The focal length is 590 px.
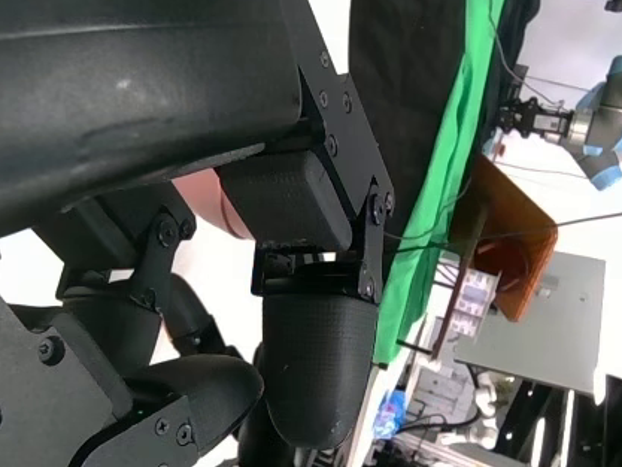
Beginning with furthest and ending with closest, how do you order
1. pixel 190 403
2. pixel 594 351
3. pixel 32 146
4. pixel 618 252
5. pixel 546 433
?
1. pixel 546 433
2. pixel 618 252
3. pixel 594 351
4. pixel 190 403
5. pixel 32 146

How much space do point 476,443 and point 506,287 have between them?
200.0 cm

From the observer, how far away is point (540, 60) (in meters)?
2.059

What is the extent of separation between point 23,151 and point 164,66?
0.067ft

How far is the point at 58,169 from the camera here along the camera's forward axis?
0.216ft

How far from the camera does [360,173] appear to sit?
13.3 centimetres

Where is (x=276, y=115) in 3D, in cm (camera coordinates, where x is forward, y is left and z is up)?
(9.3, 0.5, 1.8)

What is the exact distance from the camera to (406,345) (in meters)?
1.200

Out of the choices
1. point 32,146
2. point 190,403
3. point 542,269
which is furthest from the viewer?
point 542,269

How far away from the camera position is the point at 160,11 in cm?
7.4

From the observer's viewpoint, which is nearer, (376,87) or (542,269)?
(376,87)

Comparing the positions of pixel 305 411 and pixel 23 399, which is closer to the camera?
pixel 23 399

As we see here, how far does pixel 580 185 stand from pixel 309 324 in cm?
227.8

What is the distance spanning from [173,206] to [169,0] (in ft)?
0.245

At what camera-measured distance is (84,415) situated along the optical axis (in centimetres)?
9.1

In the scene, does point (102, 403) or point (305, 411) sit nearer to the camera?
point (102, 403)

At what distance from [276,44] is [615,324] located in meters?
2.711

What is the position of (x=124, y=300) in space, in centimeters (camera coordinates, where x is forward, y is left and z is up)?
(12.8, 4.1, -1.5)

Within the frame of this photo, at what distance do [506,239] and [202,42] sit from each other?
1.225 m

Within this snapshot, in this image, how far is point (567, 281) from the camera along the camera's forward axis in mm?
1766

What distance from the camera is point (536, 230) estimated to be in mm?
1170

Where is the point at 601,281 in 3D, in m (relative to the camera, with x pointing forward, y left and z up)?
(1.774, -0.880, -0.145)

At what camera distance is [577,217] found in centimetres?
223.8
